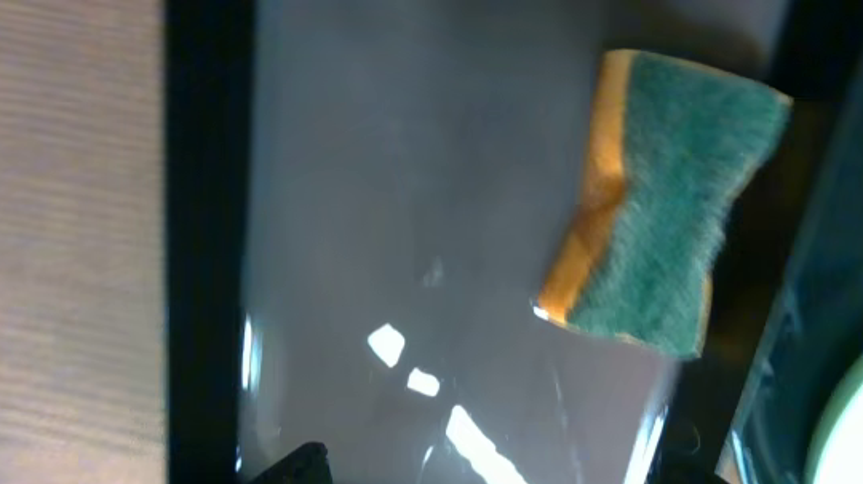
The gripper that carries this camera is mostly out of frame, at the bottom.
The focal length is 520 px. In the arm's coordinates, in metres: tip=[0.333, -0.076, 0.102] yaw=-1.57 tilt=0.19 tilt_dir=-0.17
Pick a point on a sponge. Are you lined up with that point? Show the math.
Sponge: at (688, 120)
Where the gripper would land: (481, 301)
Gap right in the picture ≈ 0.061 m
Gap up in the picture ≈ 0.065 m
Picture right, in the arm's axes = (cos(yaw), sin(yaw)) = (cos(-1.57), sin(-1.57)) = (0.001, -1.000)
Picture up, in the arm's axes = (-sin(yaw), cos(yaw)) = (1.000, 0.001)
Move = gap right × picture right + gap up × picture up = 0.061 × (0.001, -1.000) + 0.065 × (1.000, 0.001) = (0.065, -0.061) m
Goal = tip + move = (0.333, -0.076) + (0.065, -0.061) = (0.398, -0.137) m
Length of the move = √(0.065² + (-0.061)²) = 0.089 m
Lined up (within 0.02 m)? 0.089 ≥ 0.02, so no
